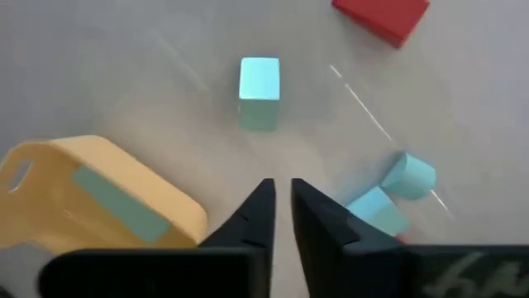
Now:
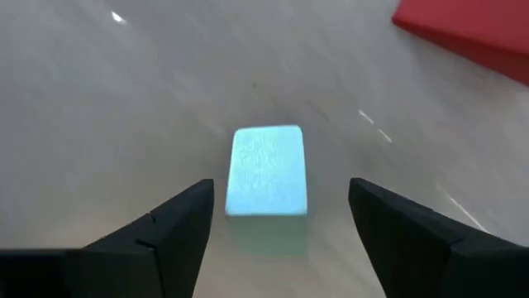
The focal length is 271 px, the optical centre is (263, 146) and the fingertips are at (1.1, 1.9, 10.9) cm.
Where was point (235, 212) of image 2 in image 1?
[243, 97]
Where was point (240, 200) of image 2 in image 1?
[245, 92]
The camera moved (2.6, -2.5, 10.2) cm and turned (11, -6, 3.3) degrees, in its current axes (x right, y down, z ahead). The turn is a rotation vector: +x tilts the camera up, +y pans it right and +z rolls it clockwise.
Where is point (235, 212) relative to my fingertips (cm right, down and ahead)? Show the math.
Match in image 1: (243, 97)
Lens distortion: small
With the camera's turn undone = (243, 97) rotated by (-11, 6, -3.3) degrees = (270, 150)
Shift in y = 150 - 212 = -62 px
Pixels from centre = 150 - 146 = 4 px
Depth = (focal length * move down - pixels from centre * move ahead) / shift = (271 * (-2.5) - 4 * 10.2) / (-62) = (-677.5 - 40.8) / (-62) = -718.3 / (-62) = 11.6 cm
Right of the camera = (x - centre x) * depth / focal length = (235 - 263) * 11.6 / 271 = -1.2 cm
Down from the camera = (y - centre y) * depth / focal length = (212 - 146) * 11.6 / 271 = 2.8 cm
From the fingertips = (right, down, depth) - fingertips = (-1.2, 2.8, 11.6) - (1.1, 1.9, 10.9) = (-2.3, 0.9, 0.7) cm
Between the fingers? maybe
